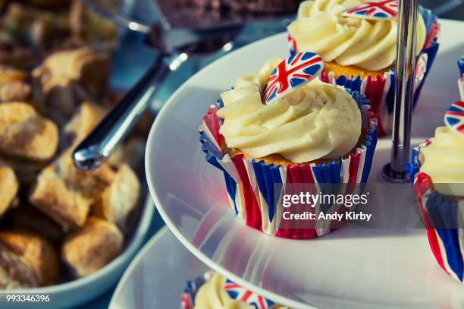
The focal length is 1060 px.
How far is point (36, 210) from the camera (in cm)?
63.1
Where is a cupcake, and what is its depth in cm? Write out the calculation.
Pixel: (286, 146)
Endpoints: (210, 162), (375, 121)
Apparent span = √((375 - 210)² + (162 - 121)²) = 170 px
Real span ≈ 7.0 cm
Depth = focal length × real span / apparent span = 1060 × 7.0 / 170 = 43.6 cm
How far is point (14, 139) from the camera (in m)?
0.633
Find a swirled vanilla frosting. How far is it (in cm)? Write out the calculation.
Pixel: (289, 119)
Endpoints: (217, 111), (360, 127)
Apparent span = √((360 - 217)² + (127 - 111)²) = 144 px
Real span ≈ 5.9 cm
Depth = focal length × real span / apparent span = 1060 × 5.9 / 144 = 43.4 cm
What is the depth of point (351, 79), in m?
0.495
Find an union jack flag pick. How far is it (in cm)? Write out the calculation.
Pixel: (292, 75)
Endpoints: (262, 96), (319, 55)
Apparent span = √((319 - 262)² + (96 - 55)²) = 70 px
Real span ≈ 2.8 cm
Depth = focal length × real span / apparent span = 1060 × 2.8 / 70 = 42.4 cm
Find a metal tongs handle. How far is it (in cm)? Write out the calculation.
Pixel: (120, 119)
Endpoints: (79, 168), (170, 57)
Apparent span = √((170 - 79)² + (168 - 57)²) = 144 px
Real span ≈ 7.2 cm
Depth = focal length × real span / apparent span = 1060 × 7.2 / 144 = 53.0 cm
